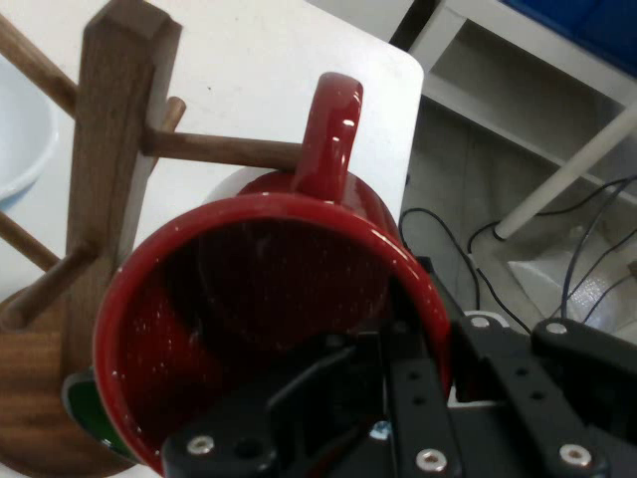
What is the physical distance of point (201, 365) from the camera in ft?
0.69

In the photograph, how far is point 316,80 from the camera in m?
0.66

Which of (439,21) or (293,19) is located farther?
(439,21)

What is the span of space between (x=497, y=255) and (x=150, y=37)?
137.8 cm

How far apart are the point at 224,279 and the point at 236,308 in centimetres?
1.3

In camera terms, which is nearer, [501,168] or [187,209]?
[187,209]

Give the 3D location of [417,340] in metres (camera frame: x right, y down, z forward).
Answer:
(0.023, 0.024, 0.140)

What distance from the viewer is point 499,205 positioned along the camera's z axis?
5.140ft

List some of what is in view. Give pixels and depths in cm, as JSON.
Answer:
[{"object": "red mug", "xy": [278, 289], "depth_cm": 22.6}, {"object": "peg", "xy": [219, 152], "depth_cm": 22.1}]

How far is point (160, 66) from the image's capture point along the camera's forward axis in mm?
200

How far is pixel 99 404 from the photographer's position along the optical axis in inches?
12.76

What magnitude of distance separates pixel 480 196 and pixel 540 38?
18.88 inches

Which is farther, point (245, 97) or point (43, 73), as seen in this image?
point (245, 97)

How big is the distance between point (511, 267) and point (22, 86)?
1203mm

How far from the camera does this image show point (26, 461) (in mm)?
369

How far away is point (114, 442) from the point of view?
341 mm

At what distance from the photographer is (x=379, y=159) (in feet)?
2.10

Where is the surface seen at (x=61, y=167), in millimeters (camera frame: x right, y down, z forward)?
(-207, -57, 488)
